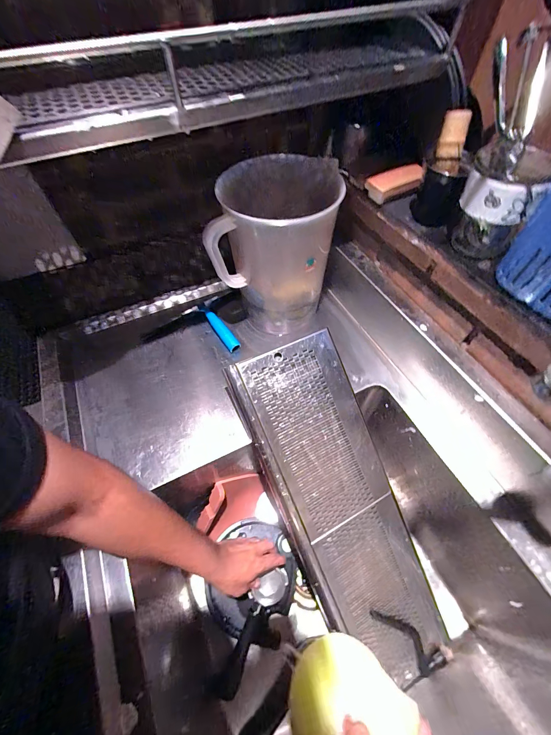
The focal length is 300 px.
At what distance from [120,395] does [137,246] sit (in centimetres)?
30.6

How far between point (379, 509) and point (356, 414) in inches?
7.08

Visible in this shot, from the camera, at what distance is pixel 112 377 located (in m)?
0.596

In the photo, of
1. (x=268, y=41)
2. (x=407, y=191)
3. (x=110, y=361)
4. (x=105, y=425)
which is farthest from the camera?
(x=110, y=361)

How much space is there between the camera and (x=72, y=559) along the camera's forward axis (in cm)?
40.3

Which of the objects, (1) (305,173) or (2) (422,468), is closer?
(1) (305,173)

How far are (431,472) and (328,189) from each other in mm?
619

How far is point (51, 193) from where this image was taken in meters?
0.473

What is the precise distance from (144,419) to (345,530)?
409mm

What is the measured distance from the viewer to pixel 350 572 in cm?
52.2

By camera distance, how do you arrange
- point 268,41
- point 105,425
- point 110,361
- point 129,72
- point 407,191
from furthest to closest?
point 110,361 → point 105,425 → point 407,191 → point 129,72 → point 268,41

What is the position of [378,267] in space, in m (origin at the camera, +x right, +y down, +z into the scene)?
(0.198, -0.193, 0.576)

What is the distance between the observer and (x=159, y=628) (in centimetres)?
56.9

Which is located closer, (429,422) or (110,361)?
(429,422)

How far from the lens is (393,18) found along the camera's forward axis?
0.284m

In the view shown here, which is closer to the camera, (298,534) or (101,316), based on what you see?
(298,534)

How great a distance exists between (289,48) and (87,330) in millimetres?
595

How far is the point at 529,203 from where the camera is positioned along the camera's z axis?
0.327 metres

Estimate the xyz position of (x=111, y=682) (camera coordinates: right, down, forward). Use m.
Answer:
(-0.192, 0.369, 0.351)

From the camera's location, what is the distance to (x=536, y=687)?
0.395 metres

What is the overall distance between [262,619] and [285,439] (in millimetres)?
397

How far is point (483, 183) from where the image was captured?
332mm

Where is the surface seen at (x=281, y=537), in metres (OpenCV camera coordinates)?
(0.013, 0.390, 0.687)
